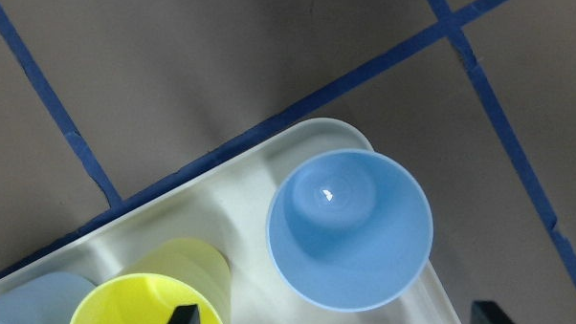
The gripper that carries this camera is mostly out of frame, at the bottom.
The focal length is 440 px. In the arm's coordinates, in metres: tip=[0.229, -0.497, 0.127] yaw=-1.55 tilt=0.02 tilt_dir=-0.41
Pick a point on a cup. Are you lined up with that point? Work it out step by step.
Cup: pixel (31, 314)
Going straight down, the gripper lands at: (317, 225)
Offset right in the image ≈ -0.150 m
Offset up in the image ≈ -0.028 m
Image right, in the arm's axes = (cos(yaw), sin(yaw)) = (cos(-1.55), sin(-1.55)) = (0.021, -1.000)
Image up, in the arm's axes = (-sin(yaw), cos(yaw)) = (1.000, 0.021)
Move = offset right × image right + offset up × image up = -0.150 × (0.021, -1.000) + (-0.028) × (1.000, 0.021) = (-0.031, 0.149) m
Target = tip + move = (0.229, -0.497) + (-0.031, 0.149) = (0.198, -0.348) m
Distance to move = √((-0.031)² + 0.149²) = 0.152 m
Lined up (within 0.02 m)? 0.152 ≥ 0.02, so no
